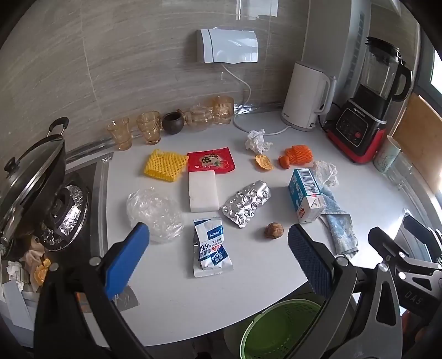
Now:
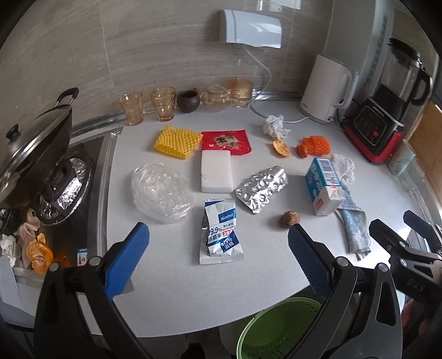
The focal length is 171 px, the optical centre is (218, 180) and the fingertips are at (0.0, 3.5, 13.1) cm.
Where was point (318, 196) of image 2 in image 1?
[300, 205]
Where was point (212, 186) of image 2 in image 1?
[200, 206]
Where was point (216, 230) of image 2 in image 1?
[206, 246]
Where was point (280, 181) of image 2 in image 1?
[264, 195]
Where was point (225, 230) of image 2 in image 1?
[214, 245]
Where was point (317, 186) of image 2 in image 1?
[299, 197]
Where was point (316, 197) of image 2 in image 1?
[299, 206]
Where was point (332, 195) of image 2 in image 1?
[313, 204]
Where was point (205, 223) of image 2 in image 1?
[196, 240]
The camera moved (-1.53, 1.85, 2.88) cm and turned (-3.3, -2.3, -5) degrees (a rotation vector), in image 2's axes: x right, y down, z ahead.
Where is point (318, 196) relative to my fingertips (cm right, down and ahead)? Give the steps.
Match in image 1: (300, 205)
Lens distortion: too large to triangulate
Depth by eye ~ 28.9 cm
Right of the camera ~ 19.5 cm
Down from the camera ~ 3.1 cm
Offset = (right, down, depth) - fingertips = (19.5, 3.1, 28.9) - (0.0, 3.5, 13.1) = (19.5, -0.4, 15.8) cm
Would closing now pinch that exact spot? no
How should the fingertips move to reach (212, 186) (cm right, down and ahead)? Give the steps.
Match in image 1: (200, 206)
Lens distortion: small
With the camera's turn undone = (200, 206) rotated by (3.3, 2.3, 5) degrees = (205, 195)
Disparity in y = 195 - 186 = 9 px, too small to triangulate
Depth by eye ~ 31.3 cm
Right of the camera = (x - centre x) * depth / focal length = (212 - 218) * 31.3 / 171 = -1.1 cm
Down from the camera = (y - centre y) * depth / focal length = (186 - 180) * 31.3 / 171 = 1.1 cm
Offset = (right, down, depth) - fingertips = (-1.1, 1.1, 31.3) - (0.0, 3.5, 13.1) = (-1.1, -2.4, 18.2) cm
Would closing now pinch that exact spot? no
